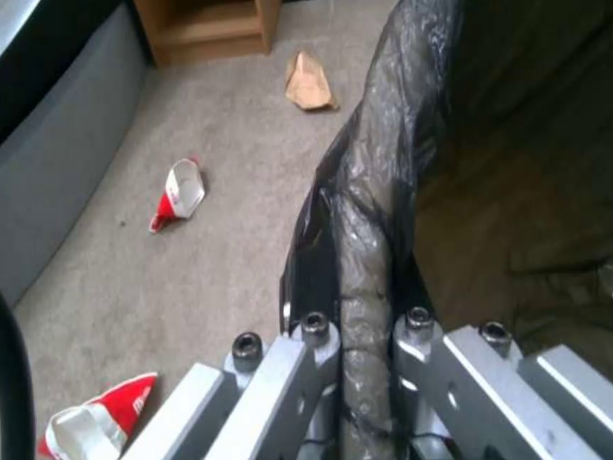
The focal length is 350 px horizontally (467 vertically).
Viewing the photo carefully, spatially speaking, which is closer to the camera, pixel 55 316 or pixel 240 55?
pixel 55 316

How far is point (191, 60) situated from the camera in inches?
46.53

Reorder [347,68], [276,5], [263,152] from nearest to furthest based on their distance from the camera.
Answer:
[263,152]
[347,68]
[276,5]

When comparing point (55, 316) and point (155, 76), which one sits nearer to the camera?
point (55, 316)

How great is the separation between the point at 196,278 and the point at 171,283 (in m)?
0.049

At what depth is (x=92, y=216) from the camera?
2.744ft

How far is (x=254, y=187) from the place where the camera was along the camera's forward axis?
806 millimetres

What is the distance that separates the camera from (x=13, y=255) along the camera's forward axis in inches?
27.39

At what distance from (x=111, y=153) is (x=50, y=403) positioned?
1.665 feet

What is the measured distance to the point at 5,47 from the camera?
66.7 cm

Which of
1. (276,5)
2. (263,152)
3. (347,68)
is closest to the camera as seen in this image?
(263,152)

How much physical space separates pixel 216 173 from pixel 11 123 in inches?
15.89

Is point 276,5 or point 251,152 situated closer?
point 251,152

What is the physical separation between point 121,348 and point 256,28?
833 millimetres

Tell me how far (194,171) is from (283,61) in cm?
46.6

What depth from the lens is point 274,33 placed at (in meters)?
1.188

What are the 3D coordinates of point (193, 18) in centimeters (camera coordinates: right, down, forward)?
(-39.4, -55.1, 122.2)

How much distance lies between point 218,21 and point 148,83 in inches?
10.92

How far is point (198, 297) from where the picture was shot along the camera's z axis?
0.668 m

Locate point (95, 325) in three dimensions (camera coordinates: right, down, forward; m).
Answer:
(-0.402, 0.136, 0.675)

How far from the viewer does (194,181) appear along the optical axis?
0.786 metres

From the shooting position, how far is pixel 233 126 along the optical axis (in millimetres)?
947

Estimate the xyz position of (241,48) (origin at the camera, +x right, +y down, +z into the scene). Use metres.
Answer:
(-0.215, -0.449, 1.164)
